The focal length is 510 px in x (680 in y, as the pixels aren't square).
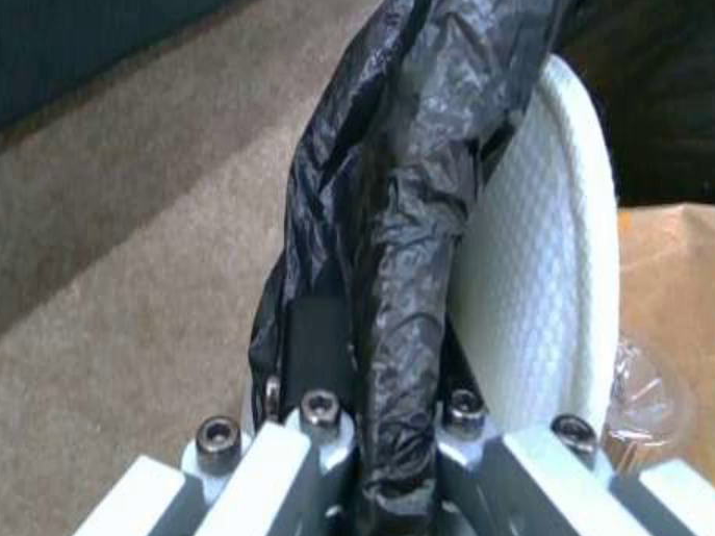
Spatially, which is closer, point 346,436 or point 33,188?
point 346,436

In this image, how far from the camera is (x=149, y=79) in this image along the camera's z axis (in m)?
0.56

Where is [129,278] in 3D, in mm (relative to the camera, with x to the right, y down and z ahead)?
(-215, 7, 462)

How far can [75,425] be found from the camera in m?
0.40

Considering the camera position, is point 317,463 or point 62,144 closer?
point 317,463

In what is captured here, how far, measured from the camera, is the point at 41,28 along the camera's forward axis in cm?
25.3

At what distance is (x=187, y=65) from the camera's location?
1.912 feet

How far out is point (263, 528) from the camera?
0.228 ft

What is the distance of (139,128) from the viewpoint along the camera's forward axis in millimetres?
527

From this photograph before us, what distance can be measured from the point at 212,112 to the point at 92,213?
0.533 feet

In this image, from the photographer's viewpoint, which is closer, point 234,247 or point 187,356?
point 187,356

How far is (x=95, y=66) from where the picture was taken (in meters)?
0.30

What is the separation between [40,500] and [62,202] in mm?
209

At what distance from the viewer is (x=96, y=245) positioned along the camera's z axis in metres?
0.46

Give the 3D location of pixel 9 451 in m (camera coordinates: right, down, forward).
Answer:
(-0.273, 0.108, 0.372)

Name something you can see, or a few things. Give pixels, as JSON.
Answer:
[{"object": "black bag liner", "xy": [416, 172]}]

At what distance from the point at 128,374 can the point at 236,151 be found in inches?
8.78

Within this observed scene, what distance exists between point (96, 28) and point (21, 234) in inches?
9.28
